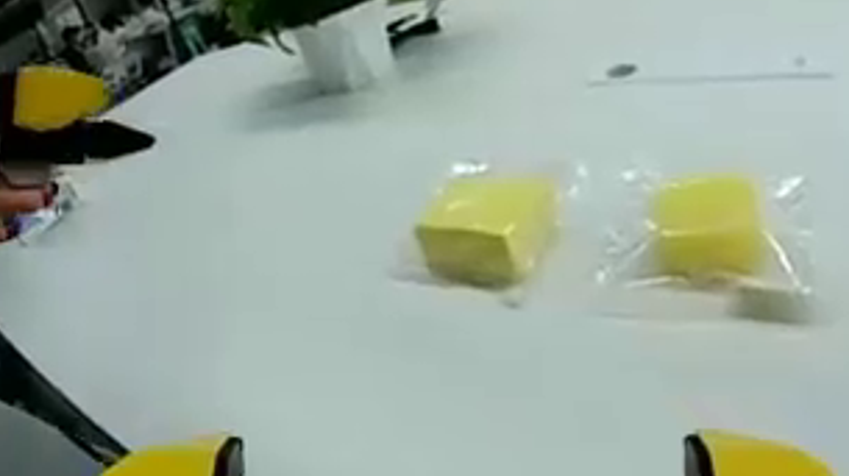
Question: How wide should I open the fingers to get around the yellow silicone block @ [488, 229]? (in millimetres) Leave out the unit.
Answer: 103

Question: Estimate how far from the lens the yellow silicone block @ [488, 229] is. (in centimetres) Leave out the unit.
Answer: 40.1

